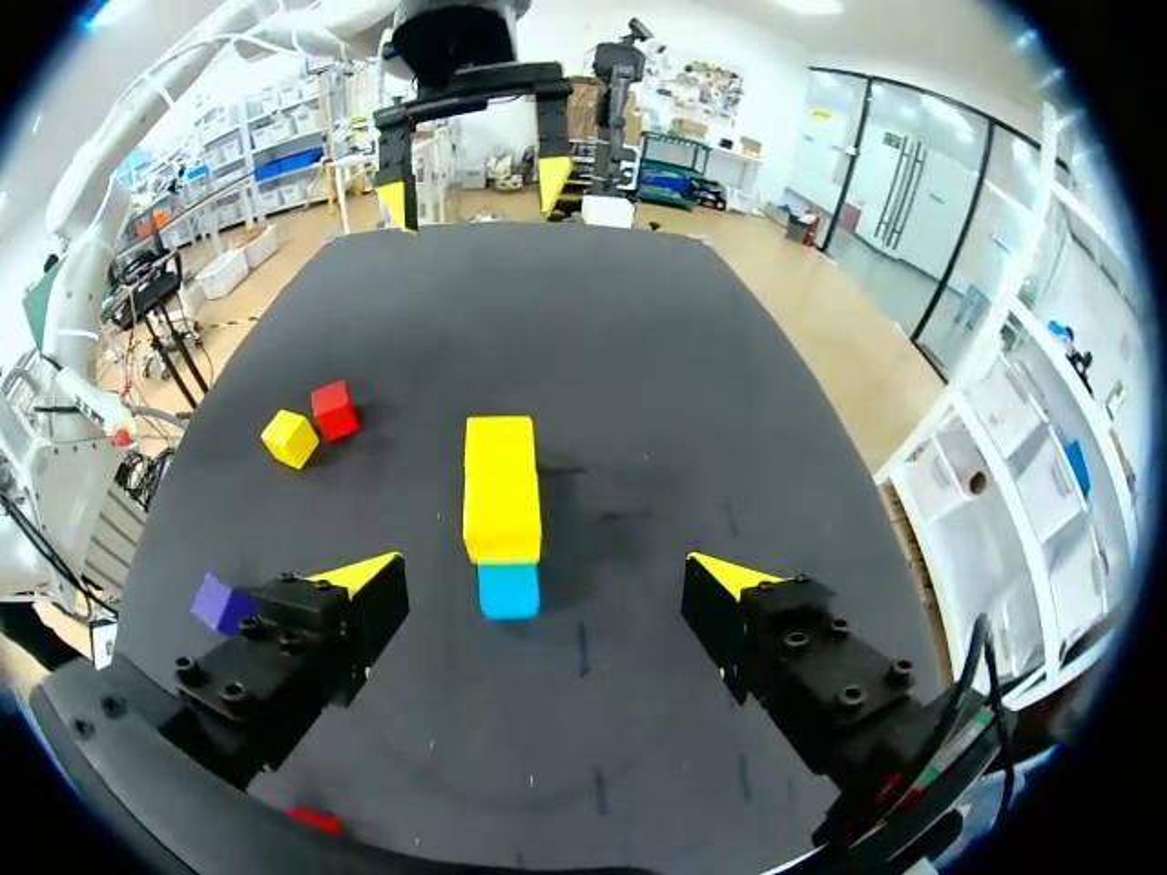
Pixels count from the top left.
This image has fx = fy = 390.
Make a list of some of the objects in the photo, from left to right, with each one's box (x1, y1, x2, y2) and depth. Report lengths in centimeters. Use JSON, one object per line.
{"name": "white storage bin", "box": [243, 224, 279, 270], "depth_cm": 206.8}
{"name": "white storage bin", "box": [259, 188, 284, 211], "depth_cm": 286.8}
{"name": "yellow cube", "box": [261, 410, 319, 470], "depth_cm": 23.1}
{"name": "red cube", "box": [312, 381, 359, 441], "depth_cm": 25.7}
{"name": "yellow rectangular block", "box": [463, 468, 542, 563], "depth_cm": 14.5}
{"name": "yellow cube", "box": [463, 417, 542, 563], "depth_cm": 14.5}
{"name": "yellow rectangular block", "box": [465, 416, 536, 481], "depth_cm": 16.8}
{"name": "blue cube", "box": [478, 563, 540, 622], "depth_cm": 18.2}
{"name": "cardboard box", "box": [671, 118, 707, 140], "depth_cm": 313.4}

